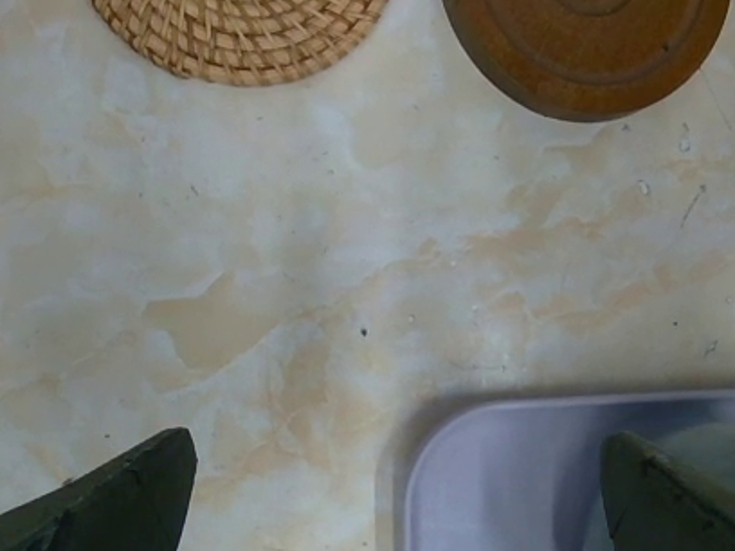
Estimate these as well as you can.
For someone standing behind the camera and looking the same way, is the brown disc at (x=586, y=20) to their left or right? right
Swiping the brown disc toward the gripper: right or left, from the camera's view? left
